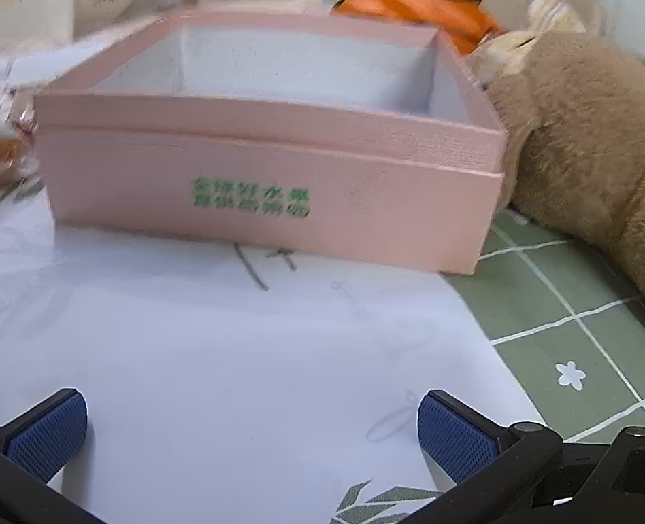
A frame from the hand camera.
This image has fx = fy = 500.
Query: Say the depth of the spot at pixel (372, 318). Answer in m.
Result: About 0.191 m
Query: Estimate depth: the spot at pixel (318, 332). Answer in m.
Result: About 0.182 m
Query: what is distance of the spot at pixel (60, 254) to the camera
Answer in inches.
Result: About 8.0 in
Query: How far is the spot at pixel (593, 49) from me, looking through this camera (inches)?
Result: About 8.2 in
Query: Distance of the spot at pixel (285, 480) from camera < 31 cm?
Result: Yes
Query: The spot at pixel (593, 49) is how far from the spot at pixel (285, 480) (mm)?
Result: About 231 mm
